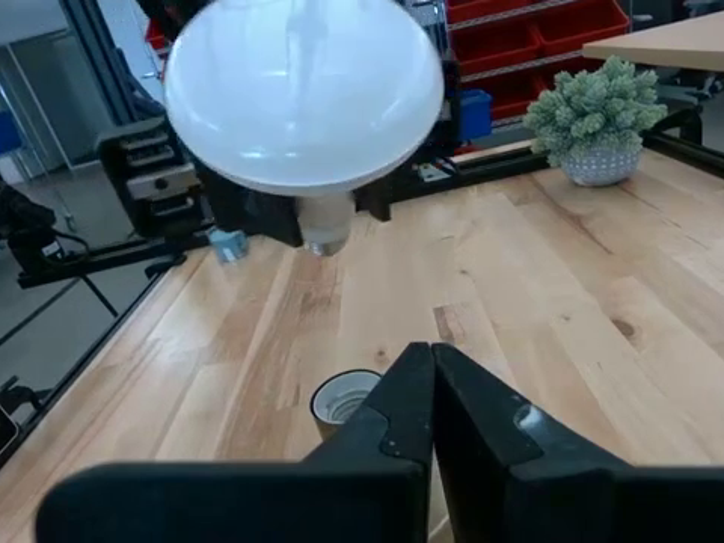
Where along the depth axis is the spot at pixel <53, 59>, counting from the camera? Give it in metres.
Roughly 3.86 m from the viewpoint.
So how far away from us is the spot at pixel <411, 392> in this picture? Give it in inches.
Roughly 3 in.
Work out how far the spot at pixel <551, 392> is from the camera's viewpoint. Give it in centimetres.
That's 32 cm.
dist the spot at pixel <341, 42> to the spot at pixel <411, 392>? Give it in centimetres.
I get 13 cm.
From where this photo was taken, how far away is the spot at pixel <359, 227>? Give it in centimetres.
Roughly 67 cm.
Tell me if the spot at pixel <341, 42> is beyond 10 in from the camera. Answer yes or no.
no
